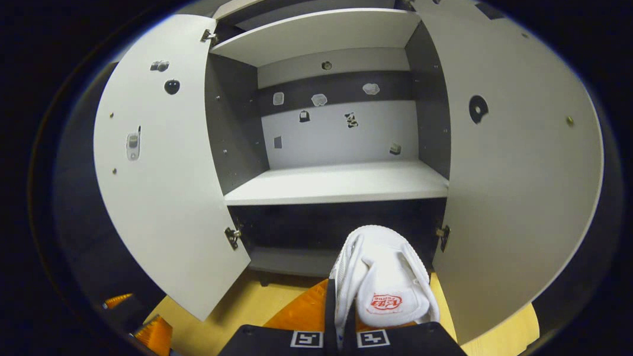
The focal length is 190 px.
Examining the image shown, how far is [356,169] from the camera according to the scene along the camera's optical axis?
506mm

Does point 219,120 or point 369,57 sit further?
point 369,57

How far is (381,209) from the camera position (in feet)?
1.93

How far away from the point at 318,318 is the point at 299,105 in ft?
1.99

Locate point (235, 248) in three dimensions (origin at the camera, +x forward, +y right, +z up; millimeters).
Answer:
(396, -199, -184)

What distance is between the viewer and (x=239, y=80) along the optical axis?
18.08 inches

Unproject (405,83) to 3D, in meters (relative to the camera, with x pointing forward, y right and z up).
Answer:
(0.467, 0.256, 0.338)

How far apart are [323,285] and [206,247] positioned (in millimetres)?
304

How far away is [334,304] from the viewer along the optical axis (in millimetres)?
90

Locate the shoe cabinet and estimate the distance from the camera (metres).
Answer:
(336,182), 0.415 metres

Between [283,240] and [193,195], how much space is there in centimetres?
30.7

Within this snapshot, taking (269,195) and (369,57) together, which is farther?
(369,57)

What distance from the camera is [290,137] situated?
0.61 m

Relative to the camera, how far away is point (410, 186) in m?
0.33

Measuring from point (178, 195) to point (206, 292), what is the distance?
220 millimetres

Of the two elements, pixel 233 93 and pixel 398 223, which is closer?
pixel 233 93

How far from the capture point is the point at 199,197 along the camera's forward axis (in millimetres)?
320

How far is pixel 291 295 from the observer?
44.5 cm
